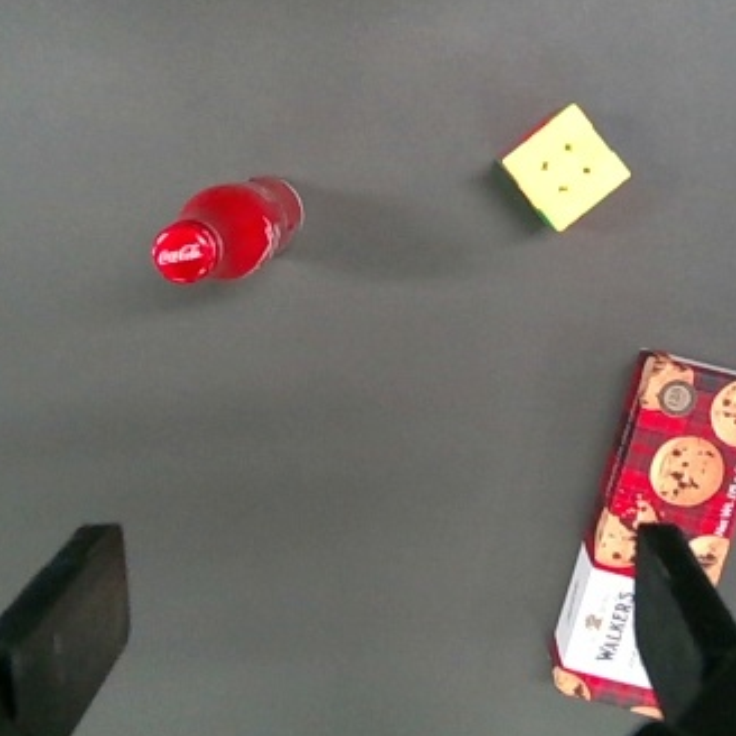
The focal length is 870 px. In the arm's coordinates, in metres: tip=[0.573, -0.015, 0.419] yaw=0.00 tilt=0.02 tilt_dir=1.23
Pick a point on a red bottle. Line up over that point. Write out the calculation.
Red bottle: at (232, 225)
Where the gripper would land: (410, 252)
Offset right in the image ≈ -0.088 m
Offset up in the image ≈ 0.032 m
Image right, in the arm's axes = (cos(yaw), sin(yaw)) = (cos(0.00), sin(0.00)) = (1.000, 0.000)
Image up, in the arm's axes = (-sin(yaw), cos(yaw)) = (0.000, 1.000)
Move = offset right · image right + offset up · image up = -0.088 · (1.000, 0.000) + 0.032 · (0.000, 1.000) = (-0.088, 0.032) m
Goal = tip + move = (0.573, -0.015) + (-0.088, 0.032) = (0.485, 0.017) m
Length of the move = √((-0.088)² + 0.032²) = 0.094 m
Already lined up (within 0.02 m)? 0.094 ≥ 0.02, so no
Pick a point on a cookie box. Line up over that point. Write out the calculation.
Cookie box: at (696, 416)
Where the gripper would land: (410, 252)
Offset right in the image ≈ 0.182 m
Offset up in the image ≈ -0.105 m
Image right, in the arm's axes = (cos(yaw), sin(yaw)) = (cos(0.00), sin(0.00)) = (1.000, 0.000)
Image up, in the arm's axes = (-sin(yaw), cos(yaw)) = (0.000, 1.000)
Move = offset right · image right + offset up · image up = 0.182 · (1.000, 0.000) + (-0.105) · (0.000, 1.000) = (0.182, -0.105) m
Goal = tip + move = (0.573, -0.015) + (0.182, -0.105) = (0.755, -0.120) m
Length of the move = √(0.182² + (-0.105)²) = 0.210 m
Already lined up (within 0.02 m)? 0.210 ≥ 0.02, so no
